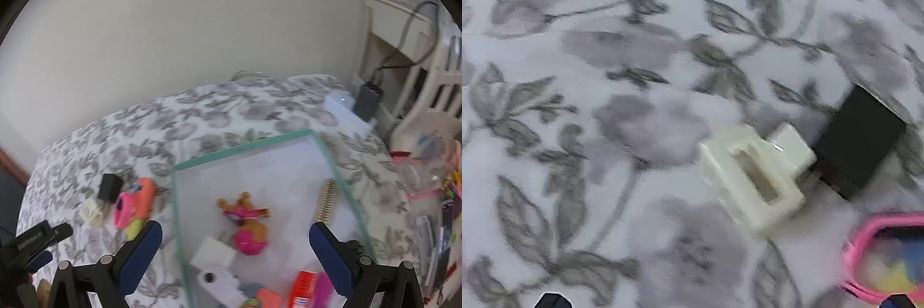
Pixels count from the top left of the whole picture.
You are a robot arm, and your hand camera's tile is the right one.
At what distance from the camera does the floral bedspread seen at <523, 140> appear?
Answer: 21.8 cm.
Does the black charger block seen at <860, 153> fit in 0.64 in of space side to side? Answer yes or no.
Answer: No.
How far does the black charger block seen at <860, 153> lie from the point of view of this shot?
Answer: 21.3 cm.
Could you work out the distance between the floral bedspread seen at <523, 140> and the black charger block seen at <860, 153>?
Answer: 18.9 cm.
